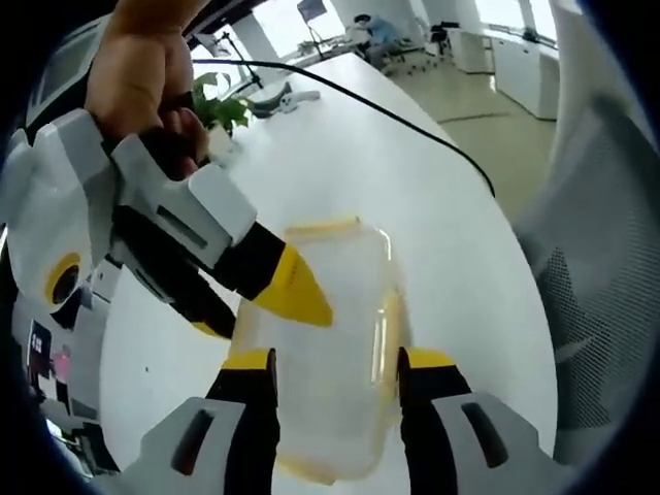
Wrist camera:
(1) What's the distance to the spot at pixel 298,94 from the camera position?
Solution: Approx. 57.0 centimetres.
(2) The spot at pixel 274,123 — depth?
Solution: Approx. 58.1 centimetres.
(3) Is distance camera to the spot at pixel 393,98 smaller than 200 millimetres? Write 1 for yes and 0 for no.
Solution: 0
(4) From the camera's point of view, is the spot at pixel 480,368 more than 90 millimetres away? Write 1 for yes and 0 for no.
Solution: 1
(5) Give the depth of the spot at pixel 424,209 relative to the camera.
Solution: Approx. 23.0 centimetres.
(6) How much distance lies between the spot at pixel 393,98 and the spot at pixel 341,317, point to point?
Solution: Approx. 48.6 centimetres.
